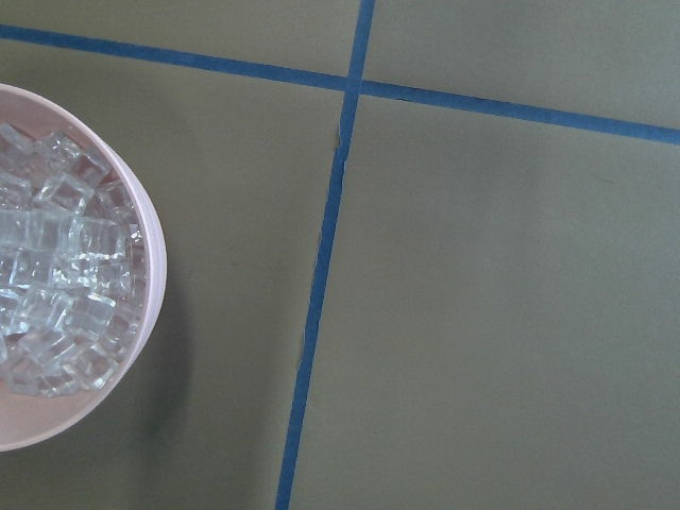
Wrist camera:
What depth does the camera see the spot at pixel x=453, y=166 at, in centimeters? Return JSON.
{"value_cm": 34.7}
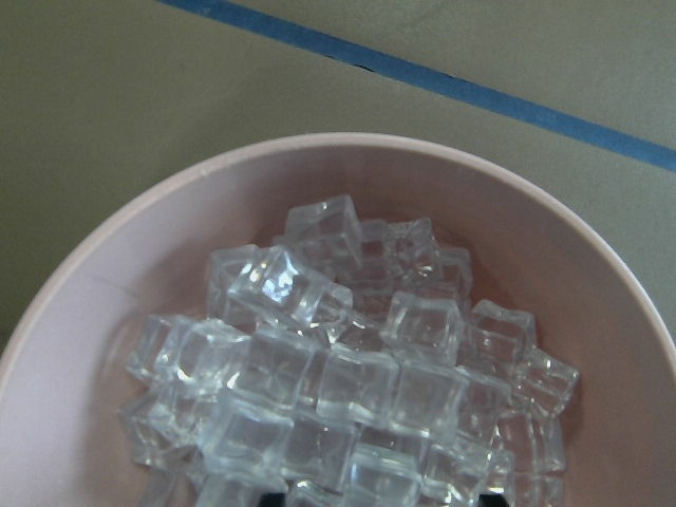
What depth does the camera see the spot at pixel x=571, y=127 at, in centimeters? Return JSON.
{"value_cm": 23.6}
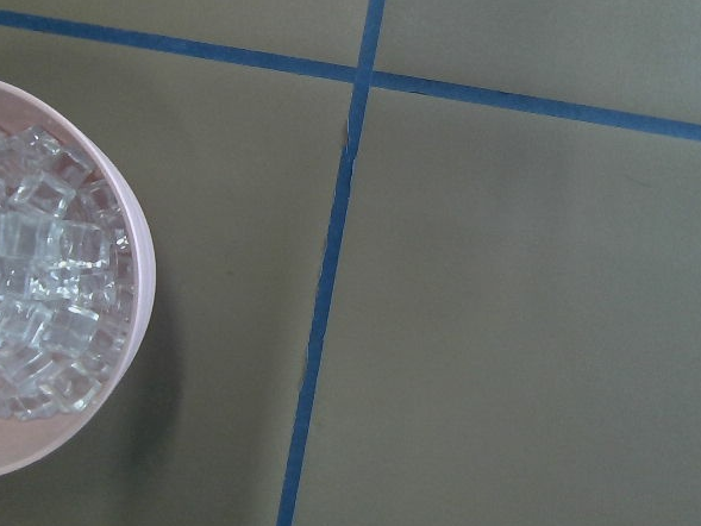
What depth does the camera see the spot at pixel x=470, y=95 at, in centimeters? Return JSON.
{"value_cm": 34.9}
